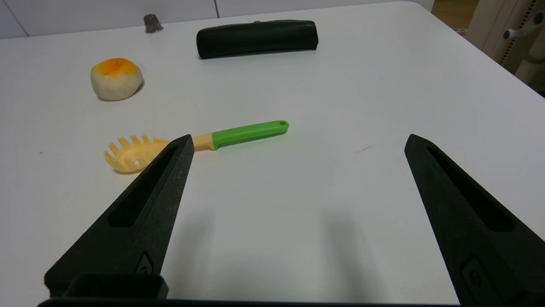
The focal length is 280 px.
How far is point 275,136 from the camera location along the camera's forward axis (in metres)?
0.309

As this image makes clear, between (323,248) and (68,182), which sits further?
(68,182)

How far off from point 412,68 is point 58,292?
439 mm

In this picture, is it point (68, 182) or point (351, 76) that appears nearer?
point (68, 182)

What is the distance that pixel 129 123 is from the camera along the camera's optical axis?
0.347 meters

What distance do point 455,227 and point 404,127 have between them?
23.2 centimetres

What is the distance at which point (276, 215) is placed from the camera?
237 millimetres

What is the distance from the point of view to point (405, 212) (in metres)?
0.231

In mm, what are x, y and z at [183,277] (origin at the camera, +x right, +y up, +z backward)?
(-68, -90, -207)

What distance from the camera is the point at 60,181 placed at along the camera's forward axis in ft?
0.930

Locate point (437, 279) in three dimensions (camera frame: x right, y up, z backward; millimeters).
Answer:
(114, -85, -193)

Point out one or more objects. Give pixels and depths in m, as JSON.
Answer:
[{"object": "whitish bun", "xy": [116, 78], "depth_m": 0.370}, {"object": "pasta spoon", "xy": [246, 133], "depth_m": 0.298}, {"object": "black case", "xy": [256, 38], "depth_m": 0.433}]

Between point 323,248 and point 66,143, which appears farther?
point 66,143

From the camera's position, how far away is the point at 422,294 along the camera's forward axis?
7.32 inches

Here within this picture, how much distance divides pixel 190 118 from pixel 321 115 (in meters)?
0.161

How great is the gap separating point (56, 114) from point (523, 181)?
1.767ft

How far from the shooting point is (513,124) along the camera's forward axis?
29.8 cm

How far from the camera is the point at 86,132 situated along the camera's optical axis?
341mm
